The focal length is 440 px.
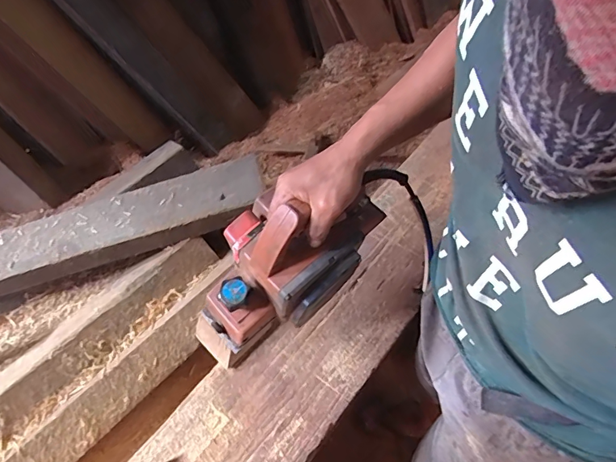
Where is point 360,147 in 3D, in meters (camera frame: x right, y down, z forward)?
(0.058, -0.092, 0.484)

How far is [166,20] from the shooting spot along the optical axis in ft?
4.114

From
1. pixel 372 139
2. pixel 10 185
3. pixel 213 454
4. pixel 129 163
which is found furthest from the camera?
pixel 129 163

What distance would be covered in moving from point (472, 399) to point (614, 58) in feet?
1.878

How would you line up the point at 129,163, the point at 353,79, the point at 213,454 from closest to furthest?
the point at 213,454 < the point at 129,163 < the point at 353,79

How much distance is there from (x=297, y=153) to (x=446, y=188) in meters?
0.463

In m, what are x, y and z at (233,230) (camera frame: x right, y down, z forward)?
(-0.095, 0.000, 0.563)

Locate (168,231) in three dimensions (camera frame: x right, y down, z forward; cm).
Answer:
(-25.7, 0.2, 81.0)

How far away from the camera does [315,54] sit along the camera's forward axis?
145.4cm

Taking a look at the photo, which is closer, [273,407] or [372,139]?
[372,139]

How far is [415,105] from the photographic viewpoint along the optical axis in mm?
484

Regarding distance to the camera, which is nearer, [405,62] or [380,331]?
[380,331]

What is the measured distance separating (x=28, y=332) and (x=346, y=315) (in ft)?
2.075

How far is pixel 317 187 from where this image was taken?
0.481m

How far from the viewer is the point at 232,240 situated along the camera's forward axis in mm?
567

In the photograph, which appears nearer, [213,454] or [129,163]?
[213,454]

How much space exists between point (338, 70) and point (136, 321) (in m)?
0.992

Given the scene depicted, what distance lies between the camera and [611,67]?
0.323ft

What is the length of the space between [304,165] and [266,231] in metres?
0.087

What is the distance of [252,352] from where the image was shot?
0.704 metres

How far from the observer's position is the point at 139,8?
1169 mm

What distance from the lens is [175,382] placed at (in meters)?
0.831

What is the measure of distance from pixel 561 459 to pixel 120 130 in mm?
1154
